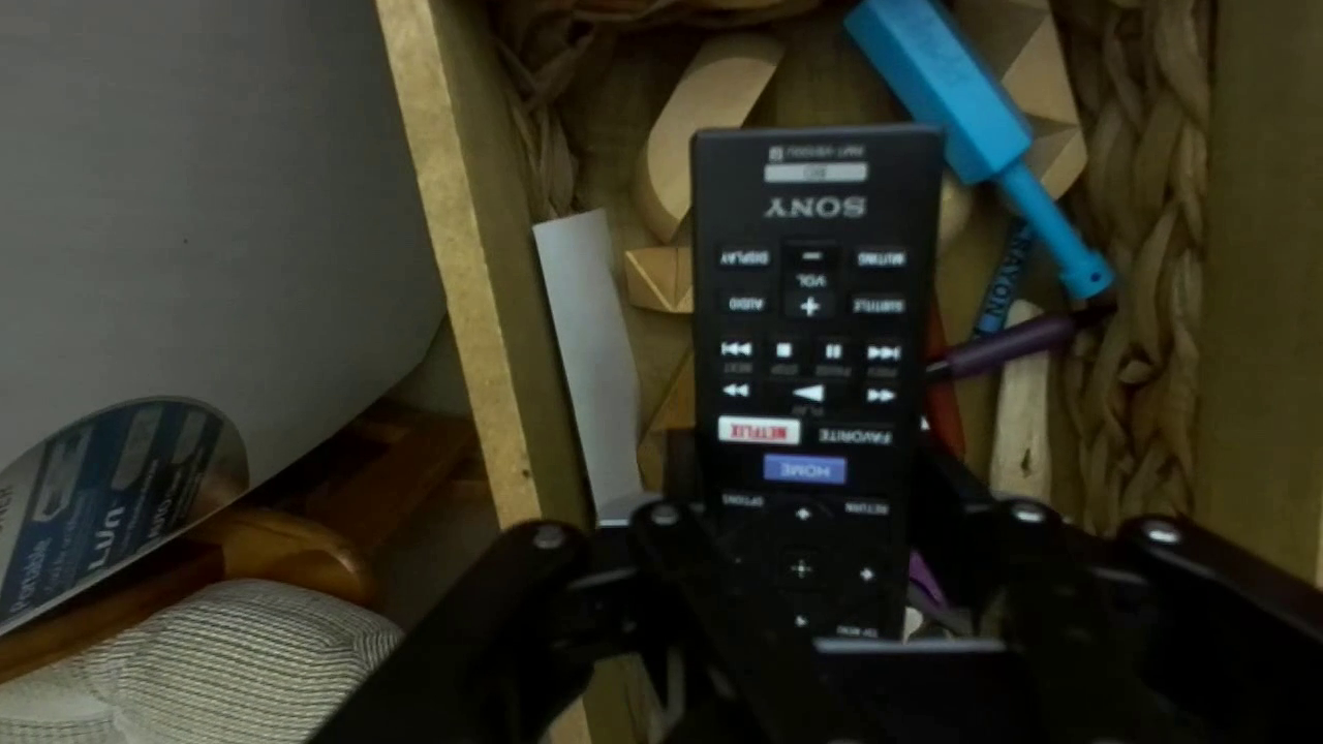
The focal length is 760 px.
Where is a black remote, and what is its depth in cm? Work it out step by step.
Pixel: (814, 197)
Edge pixels: (696, 381), (922, 381)
Span in pixels = 922 - 696 = 226 px
Physical span ≈ 4.3 cm
Depth = focal length · physical span / span in pixels = 760 · 4.3 / 226 = 14.5 cm
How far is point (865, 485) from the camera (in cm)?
14.9
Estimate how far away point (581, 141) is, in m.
0.255
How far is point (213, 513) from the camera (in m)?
0.551
